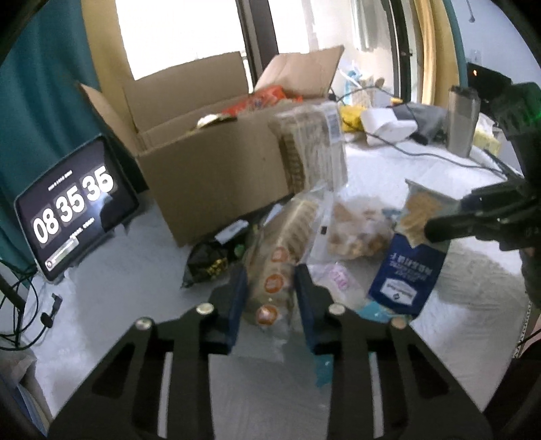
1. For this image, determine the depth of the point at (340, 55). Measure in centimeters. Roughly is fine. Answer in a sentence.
From where the picture was taken, the point at (340, 55) is about 25 cm away.
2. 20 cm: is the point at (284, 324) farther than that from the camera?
no
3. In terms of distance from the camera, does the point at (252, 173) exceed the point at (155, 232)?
no
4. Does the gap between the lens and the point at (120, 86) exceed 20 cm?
yes
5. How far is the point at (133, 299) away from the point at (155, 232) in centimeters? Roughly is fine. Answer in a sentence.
A straight line from the point at (133, 299) to the point at (155, 232) would be 12 cm long.
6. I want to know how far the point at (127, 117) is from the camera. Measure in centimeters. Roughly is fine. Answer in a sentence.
From where the picture was taken, the point at (127, 117) is about 30 cm away.
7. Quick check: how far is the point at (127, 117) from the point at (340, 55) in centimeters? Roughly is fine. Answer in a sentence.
The distance of the point at (127, 117) from the point at (340, 55) is about 40 cm.
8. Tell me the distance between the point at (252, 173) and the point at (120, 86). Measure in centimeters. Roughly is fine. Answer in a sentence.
The actual distance between the point at (252, 173) and the point at (120, 86) is close to 33 cm.
